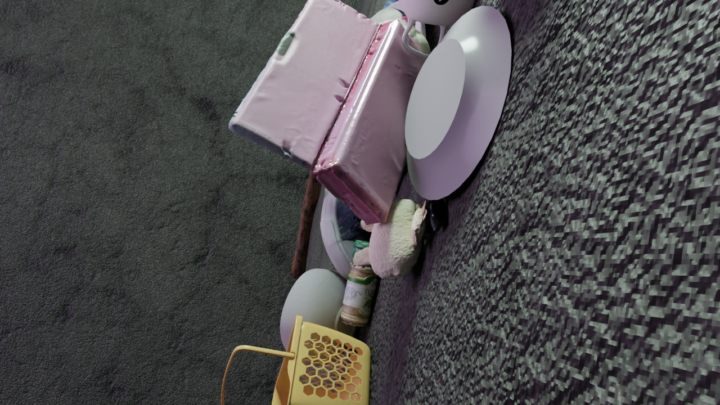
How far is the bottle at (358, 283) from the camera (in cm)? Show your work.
Endpoints: (368, 242), (351, 326)
Physical size ≈ 11.3 cm
Apparent size = √((368 - 351)² + (326 - 242)²) = 86 px
Focal length ≈ 520 px
Depth = focal length · physical size / apparent size = 520 · 11.3 / 86 = 68.3 cm
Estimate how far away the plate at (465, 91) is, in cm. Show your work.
Endpoints: (493, 7), (422, 197)
Physical size ≈ 18.0 cm
Apparent size = √((493 - 422)² + (197 - 7)²) = 203 px
Depth = focal length · physical size / apparent size = 520 · 18.0 / 203 = 46.1 cm
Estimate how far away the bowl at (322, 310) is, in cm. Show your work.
Endpoints: (281, 342), (354, 328)
Physical size ≈ 10.4 cm
Apparent size = √((354 - 281)² + (342 - 328)²) = 74 px
Depth = focal length · physical size / apparent size = 520 · 10.4 / 74 = 73.1 cm
